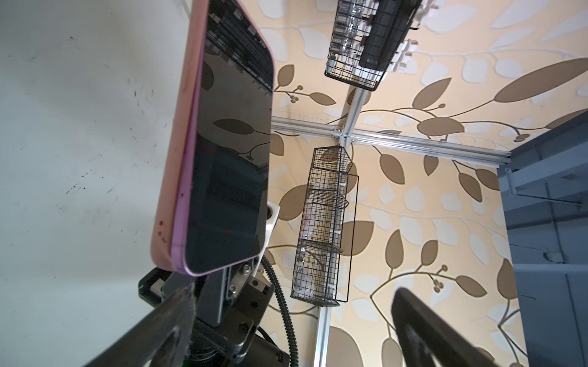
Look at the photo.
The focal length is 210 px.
The lateral shift required before the jaws line up with the purple-edged phone located at 229,159 is 1.4 inches to the left.
In the pointing direction, the distance still to close between the jaws and the purple-edged phone located at 229,159 is 1.9 inches.
